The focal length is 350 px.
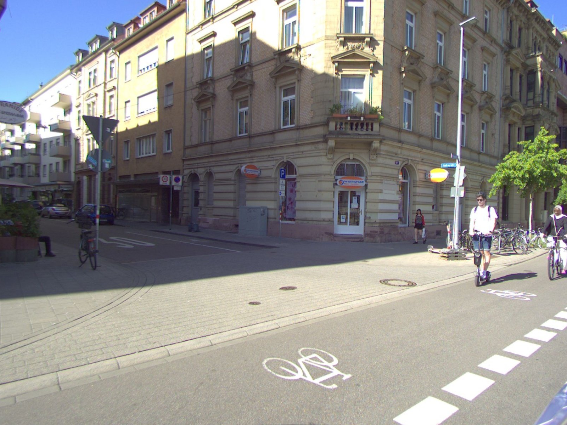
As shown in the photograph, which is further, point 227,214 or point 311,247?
point 227,214

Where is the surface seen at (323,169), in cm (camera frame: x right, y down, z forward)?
(184, -186, 1594)

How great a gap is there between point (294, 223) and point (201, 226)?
25.4 ft

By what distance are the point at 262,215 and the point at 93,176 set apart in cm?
2401

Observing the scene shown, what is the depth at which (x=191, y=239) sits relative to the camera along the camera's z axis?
16704 millimetres

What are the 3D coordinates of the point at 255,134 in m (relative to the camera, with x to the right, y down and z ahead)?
(-1.49, -4.07, 19.03)

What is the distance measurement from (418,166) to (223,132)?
11.2m

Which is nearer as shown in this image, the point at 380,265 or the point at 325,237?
the point at 380,265

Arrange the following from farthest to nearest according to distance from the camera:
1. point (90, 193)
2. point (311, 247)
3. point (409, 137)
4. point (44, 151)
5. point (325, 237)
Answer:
point (44, 151)
point (90, 193)
point (409, 137)
point (325, 237)
point (311, 247)

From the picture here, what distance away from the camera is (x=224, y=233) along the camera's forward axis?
19.1 metres

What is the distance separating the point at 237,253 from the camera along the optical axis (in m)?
12.1

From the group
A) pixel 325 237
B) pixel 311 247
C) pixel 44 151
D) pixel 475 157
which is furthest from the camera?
pixel 44 151

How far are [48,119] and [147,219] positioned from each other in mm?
29346

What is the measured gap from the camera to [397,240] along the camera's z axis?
1648 centimetres

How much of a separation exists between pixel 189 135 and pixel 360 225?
1345cm

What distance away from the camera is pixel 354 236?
16201mm

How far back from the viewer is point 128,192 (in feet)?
97.5

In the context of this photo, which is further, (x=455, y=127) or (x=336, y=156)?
(x=455, y=127)

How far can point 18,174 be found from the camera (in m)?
55.6

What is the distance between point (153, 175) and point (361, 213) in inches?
694

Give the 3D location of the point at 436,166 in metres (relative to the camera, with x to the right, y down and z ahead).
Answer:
(8.26, -2.38, 18.70)

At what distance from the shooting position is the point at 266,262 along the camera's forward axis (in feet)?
32.9

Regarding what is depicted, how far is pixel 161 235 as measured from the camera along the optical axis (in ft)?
60.6
